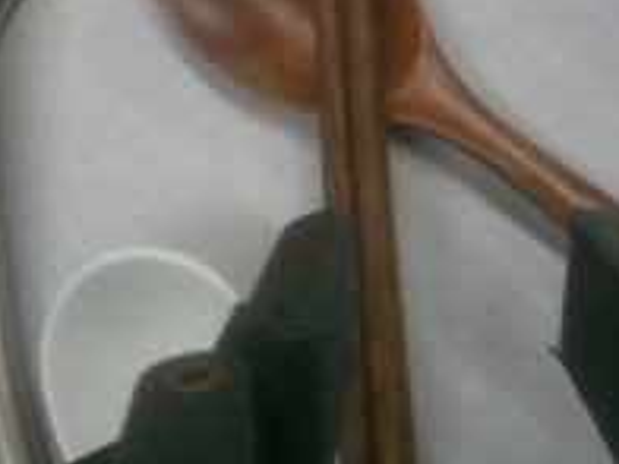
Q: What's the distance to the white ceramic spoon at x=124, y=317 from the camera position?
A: The white ceramic spoon at x=124, y=317 sits 130 millimetres from the camera.
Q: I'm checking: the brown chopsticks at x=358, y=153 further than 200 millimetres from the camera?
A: nope
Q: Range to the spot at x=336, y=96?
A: Looking through the camera, the spot at x=336, y=96 is about 132 millimetres away.
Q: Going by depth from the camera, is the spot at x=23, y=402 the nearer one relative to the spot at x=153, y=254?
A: nope
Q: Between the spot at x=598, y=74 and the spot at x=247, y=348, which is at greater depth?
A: Measured from the camera, the farther of the spot at x=598, y=74 and the spot at x=247, y=348 is the spot at x=598, y=74.
